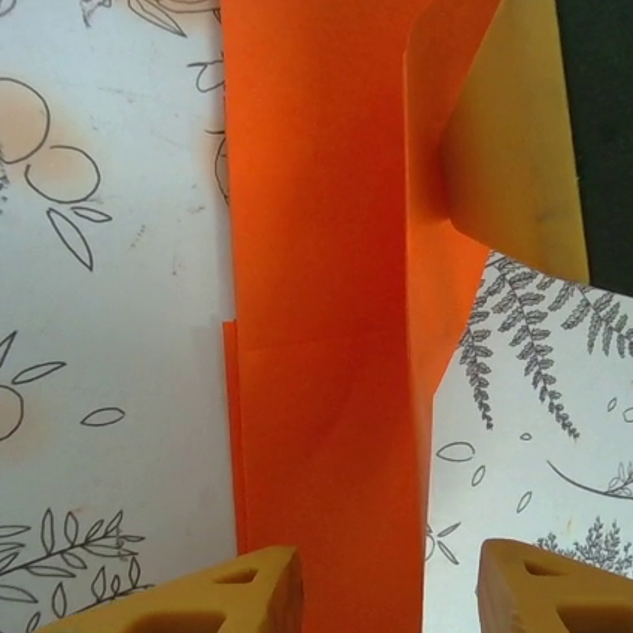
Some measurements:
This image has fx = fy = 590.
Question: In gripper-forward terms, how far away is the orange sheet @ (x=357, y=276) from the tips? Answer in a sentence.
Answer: The remaining forward travel before the fingers are even with the orange sheet @ (x=357, y=276) is 3.6 centimeters.

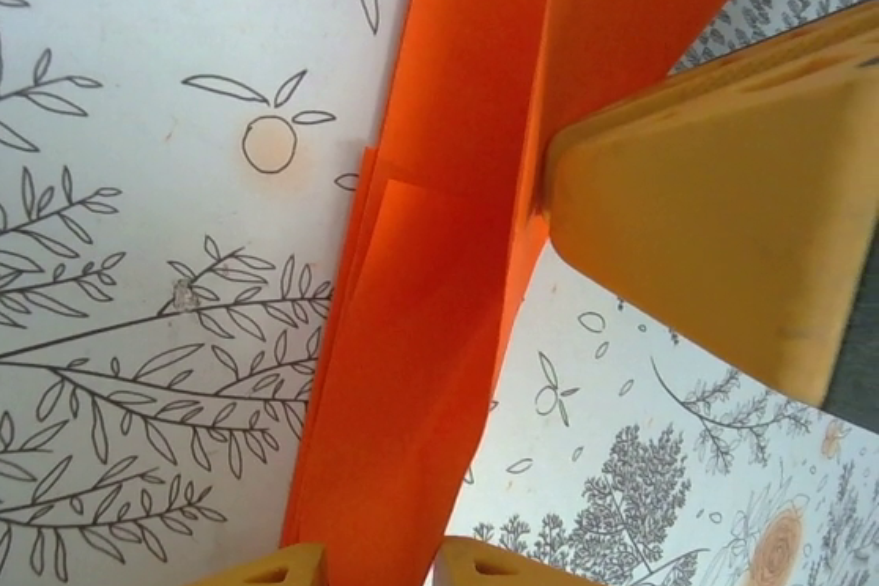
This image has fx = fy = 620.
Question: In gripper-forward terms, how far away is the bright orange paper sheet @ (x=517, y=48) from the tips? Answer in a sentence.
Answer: The remaining forward travel before the fingers are even with the bright orange paper sheet @ (x=517, y=48) is 3.5 centimeters.

